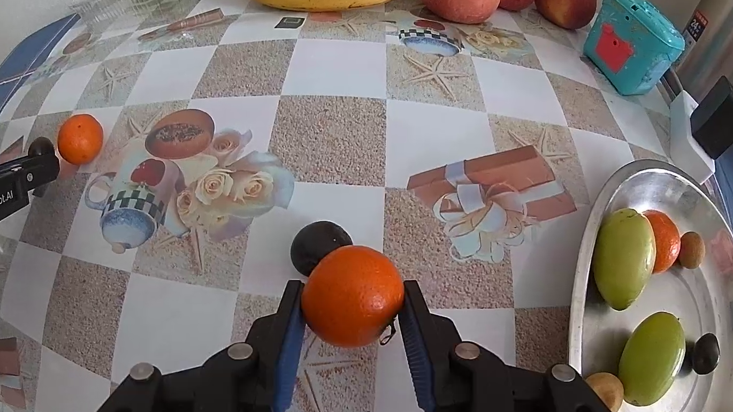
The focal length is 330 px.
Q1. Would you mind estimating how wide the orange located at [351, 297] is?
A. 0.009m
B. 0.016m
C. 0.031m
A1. C. 0.031m

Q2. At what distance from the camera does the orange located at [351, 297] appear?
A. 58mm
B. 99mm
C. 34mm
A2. B. 99mm

